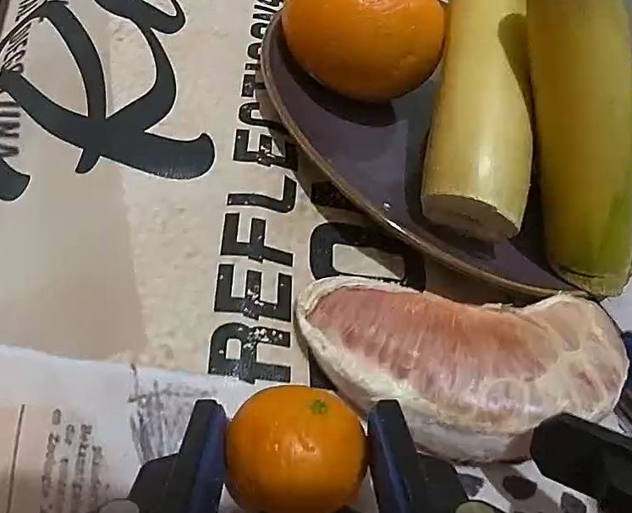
<question>Compute the depth of the point at (621, 122) in camera coordinates. In inches, please.</question>
<answer>~5.7 inches</answer>
<question>How far from the point at (491, 100) is the point at (631, 54), in inches?</question>
<answer>~2.1 inches</answer>
<question>How far back from the lens is the point at (491, 100), in inches?</question>
<answer>~6.5 inches</answer>
